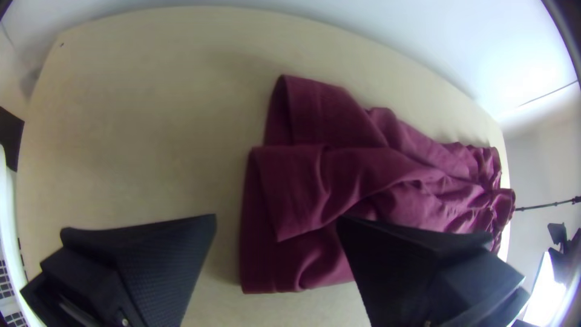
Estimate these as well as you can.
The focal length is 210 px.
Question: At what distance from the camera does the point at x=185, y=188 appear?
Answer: 0.140 meters.

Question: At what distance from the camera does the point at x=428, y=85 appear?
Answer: 0.251 meters.

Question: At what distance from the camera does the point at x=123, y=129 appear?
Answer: 0.132 meters.

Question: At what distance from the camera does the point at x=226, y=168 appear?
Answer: 0.150 meters.

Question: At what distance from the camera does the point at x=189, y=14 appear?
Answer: 0.161 meters.

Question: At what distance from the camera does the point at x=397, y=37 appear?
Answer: 0.306 meters.

